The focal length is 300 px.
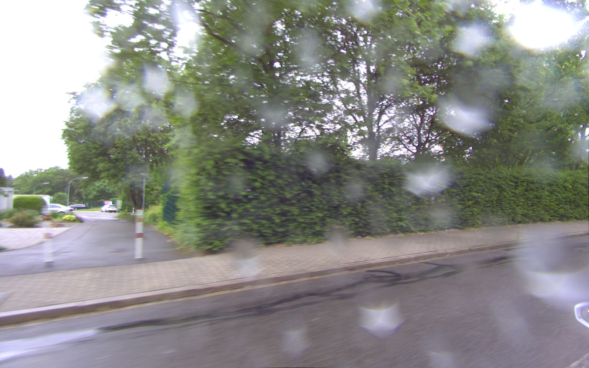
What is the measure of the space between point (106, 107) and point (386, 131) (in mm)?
21724

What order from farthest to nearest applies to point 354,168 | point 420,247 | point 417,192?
point 417,192 → point 354,168 → point 420,247

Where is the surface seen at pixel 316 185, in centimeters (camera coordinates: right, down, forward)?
(52, -2, 817)

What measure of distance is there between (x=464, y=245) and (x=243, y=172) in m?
5.97

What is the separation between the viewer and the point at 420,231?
9.93m

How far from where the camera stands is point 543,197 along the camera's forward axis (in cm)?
1433

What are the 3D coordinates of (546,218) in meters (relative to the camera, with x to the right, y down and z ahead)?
(12.07, 1.52, 14.63)

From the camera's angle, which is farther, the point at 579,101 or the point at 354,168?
the point at 579,101

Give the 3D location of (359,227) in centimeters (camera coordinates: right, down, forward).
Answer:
(184, 116, 889)

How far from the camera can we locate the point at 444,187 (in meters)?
10.9

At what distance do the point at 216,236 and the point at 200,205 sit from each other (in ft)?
2.62

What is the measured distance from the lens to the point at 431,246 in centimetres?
762

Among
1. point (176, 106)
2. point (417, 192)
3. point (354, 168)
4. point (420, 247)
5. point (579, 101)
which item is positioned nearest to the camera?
point (420, 247)

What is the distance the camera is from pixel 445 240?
27.9 feet

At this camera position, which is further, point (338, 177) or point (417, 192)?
point (417, 192)

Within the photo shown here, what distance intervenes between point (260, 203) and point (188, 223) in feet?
6.95

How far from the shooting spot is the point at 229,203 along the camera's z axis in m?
7.02

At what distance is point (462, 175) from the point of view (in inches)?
450

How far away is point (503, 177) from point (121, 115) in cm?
2581

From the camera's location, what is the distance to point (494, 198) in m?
12.5

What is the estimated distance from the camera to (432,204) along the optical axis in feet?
34.4

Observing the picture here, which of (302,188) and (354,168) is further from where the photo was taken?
(354,168)

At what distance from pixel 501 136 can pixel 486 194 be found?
10.3 ft
